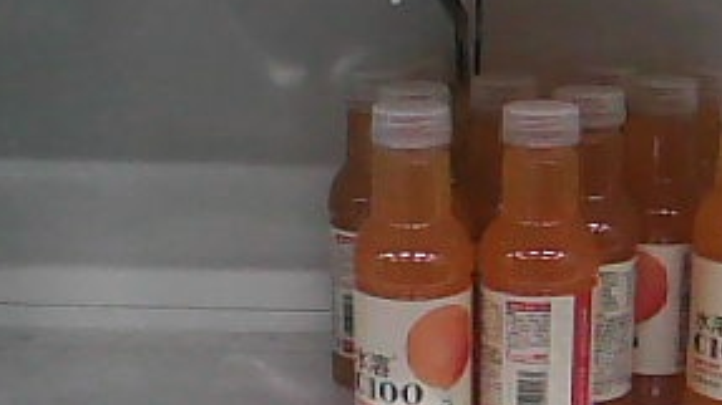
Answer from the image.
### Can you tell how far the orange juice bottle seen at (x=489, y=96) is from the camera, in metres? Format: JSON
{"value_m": 0.689}

